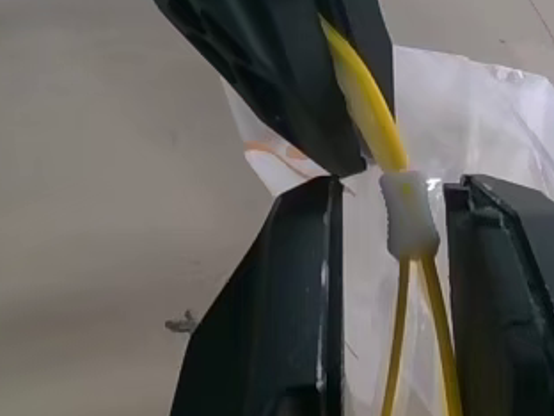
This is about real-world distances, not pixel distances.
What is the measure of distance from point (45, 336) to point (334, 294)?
104 mm

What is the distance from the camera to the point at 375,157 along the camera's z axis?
101mm

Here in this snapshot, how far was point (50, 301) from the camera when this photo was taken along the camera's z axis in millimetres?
161

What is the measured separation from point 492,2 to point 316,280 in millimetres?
268

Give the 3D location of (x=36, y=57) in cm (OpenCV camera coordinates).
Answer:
(-6.3, -4.0, 18.6)

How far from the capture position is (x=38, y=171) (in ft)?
0.568

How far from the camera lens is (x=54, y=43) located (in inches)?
7.49

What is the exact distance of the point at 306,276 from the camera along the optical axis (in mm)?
72

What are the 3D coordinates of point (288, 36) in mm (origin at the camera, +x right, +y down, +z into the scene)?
(2, -24, 97)

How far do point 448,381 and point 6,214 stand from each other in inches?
4.62

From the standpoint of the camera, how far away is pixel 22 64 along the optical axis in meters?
0.183

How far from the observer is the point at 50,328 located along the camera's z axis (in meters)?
0.159

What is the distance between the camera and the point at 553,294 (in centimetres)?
6.5

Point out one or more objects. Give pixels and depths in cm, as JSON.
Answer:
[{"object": "small white slider", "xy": [407, 219], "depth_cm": 8.7}]
